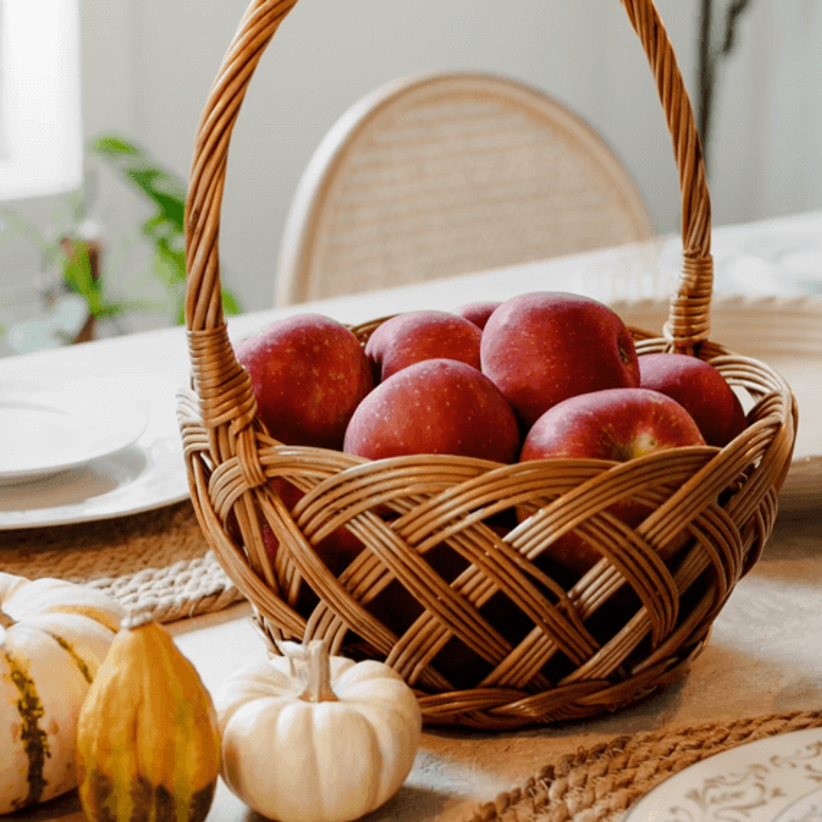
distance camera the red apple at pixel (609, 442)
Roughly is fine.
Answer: The red apple at pixel (609, 442) sits about 753 millimetres away.
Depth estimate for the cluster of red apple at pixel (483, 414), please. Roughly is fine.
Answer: About 768 millimetres.
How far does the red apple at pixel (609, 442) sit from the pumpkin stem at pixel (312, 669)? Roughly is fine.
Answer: Approximately 171 millimetres.
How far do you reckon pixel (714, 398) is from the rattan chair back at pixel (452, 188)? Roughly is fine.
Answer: roughly 1299 millimetres
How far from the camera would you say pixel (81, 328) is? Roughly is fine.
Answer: Roughly 2569 millimetres.
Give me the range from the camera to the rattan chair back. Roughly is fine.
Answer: Roughly 2104 millimetres.
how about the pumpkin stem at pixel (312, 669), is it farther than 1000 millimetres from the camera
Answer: No
